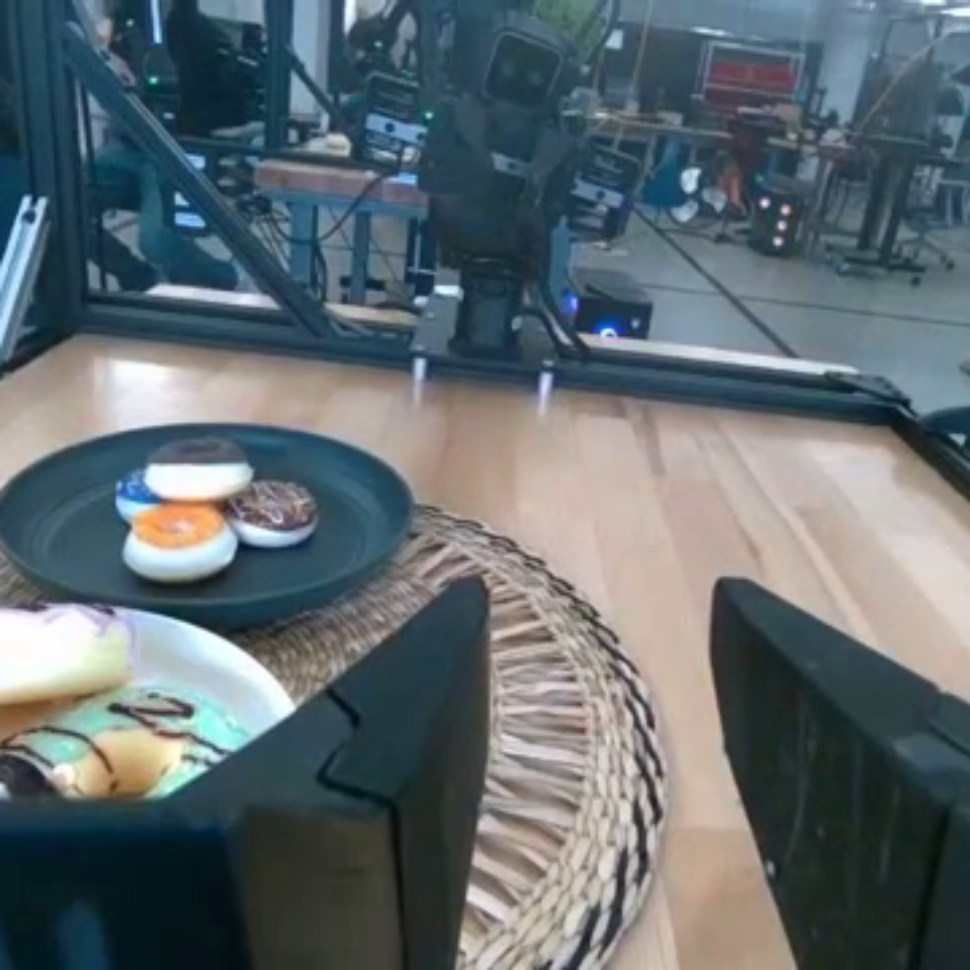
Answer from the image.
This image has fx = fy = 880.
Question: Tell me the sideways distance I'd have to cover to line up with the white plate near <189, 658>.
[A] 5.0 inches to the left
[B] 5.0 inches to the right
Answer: A

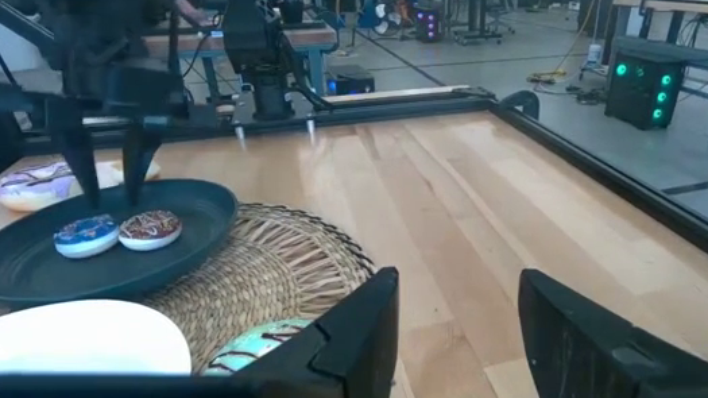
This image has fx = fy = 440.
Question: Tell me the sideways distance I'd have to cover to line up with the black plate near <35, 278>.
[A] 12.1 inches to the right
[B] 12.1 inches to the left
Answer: B

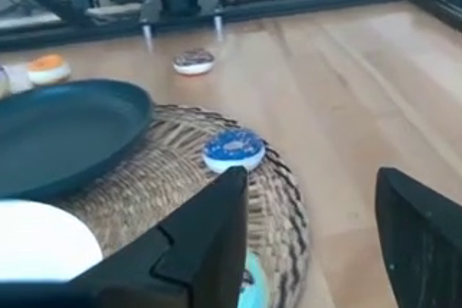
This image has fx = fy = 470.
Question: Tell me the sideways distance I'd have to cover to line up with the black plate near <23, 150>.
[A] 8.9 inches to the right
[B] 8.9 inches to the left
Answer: B

